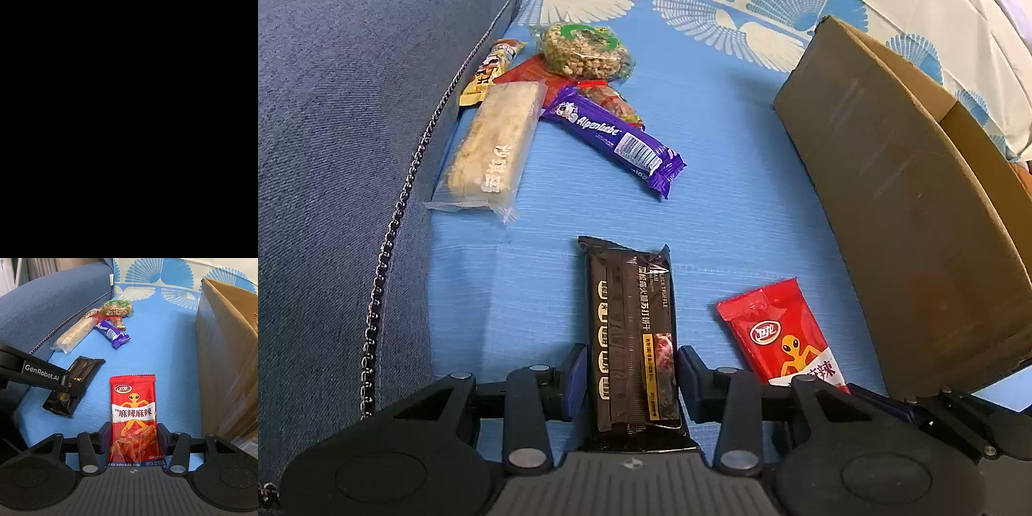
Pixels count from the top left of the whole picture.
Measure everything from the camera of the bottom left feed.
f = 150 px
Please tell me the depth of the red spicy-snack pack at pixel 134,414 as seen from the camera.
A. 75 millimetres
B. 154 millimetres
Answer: B. 154 millimetres
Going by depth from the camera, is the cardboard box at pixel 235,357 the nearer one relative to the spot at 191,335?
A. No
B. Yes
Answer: B. Yes
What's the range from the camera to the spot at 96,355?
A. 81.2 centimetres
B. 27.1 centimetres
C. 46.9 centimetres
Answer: B. 27.1 centimetres
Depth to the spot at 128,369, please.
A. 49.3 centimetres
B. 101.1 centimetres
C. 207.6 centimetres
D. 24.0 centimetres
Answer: D. 24.0 centimetres
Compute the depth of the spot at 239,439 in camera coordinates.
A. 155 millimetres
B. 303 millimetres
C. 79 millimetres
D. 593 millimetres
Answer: C. 79 millimetres
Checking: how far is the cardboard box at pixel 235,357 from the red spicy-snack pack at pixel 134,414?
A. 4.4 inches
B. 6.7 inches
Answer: A. 4.4 inches
